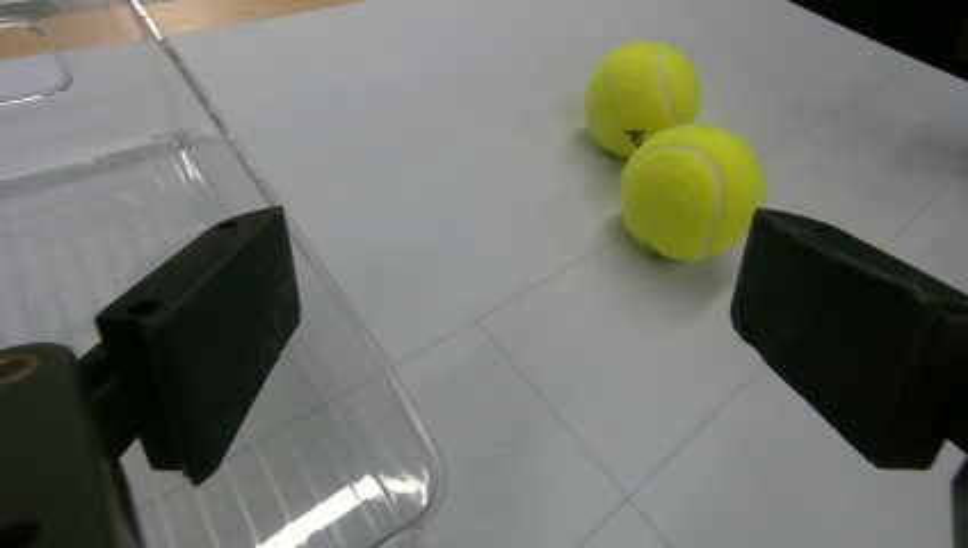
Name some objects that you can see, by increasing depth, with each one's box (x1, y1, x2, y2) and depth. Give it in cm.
yellow tennis ball: [621, 123, 765, 260], 21.6 cm
clear plastic tray: [0, 0, 443, 548], 25.0 cm
yellow tennis ball: [584, 41, 701, 158], 26.7 cm

